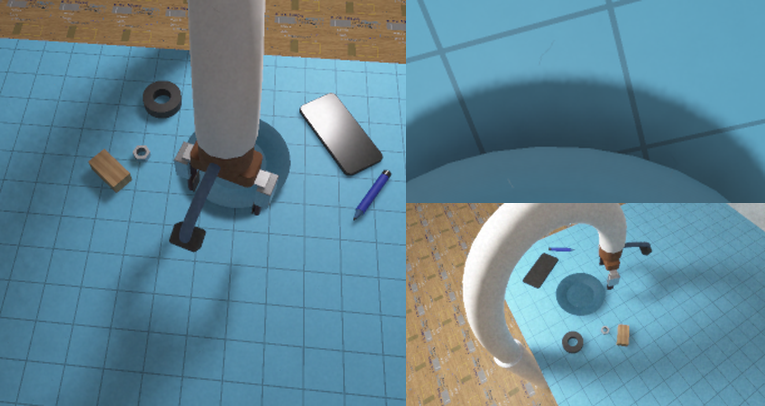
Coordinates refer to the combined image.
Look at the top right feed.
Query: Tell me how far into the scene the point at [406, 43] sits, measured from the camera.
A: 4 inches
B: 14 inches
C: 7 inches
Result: C
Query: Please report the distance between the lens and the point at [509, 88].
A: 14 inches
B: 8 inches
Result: B
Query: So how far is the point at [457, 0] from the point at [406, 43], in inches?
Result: 1 inch
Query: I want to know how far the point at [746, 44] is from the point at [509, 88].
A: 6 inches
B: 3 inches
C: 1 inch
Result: B
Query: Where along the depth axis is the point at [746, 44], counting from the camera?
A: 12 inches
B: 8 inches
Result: B
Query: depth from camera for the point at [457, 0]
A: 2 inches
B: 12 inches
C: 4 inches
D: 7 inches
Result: D
